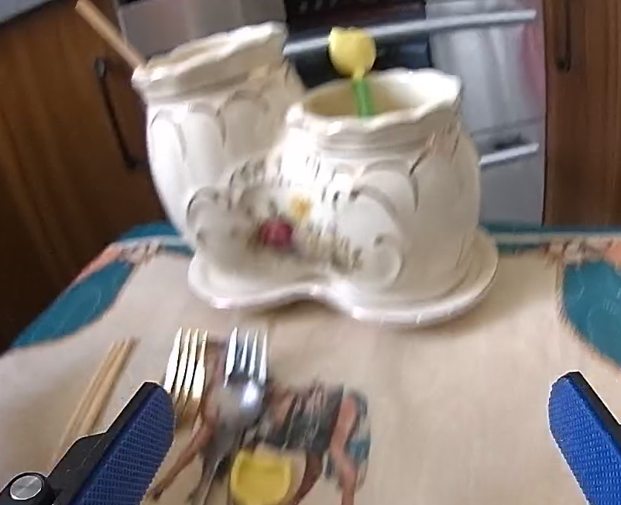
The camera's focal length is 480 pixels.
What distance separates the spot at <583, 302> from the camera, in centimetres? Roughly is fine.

I'd say 23 cm.

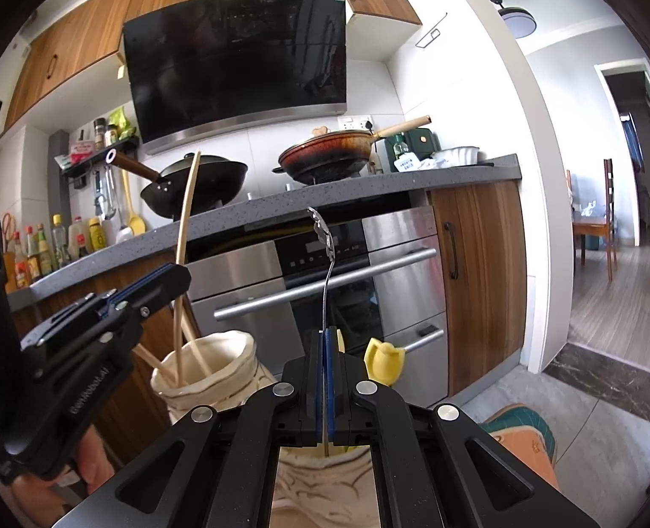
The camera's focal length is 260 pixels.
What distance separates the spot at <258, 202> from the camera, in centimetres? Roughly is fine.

I'd say 47 cm.

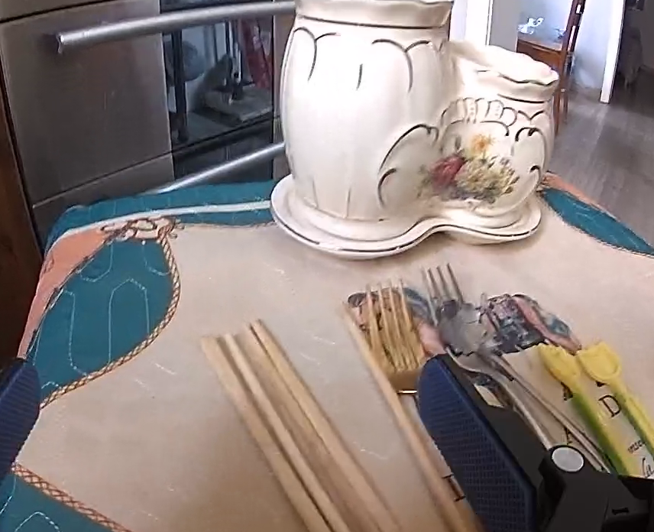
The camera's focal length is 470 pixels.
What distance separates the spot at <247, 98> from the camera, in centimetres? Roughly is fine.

I'd say 65 cm.

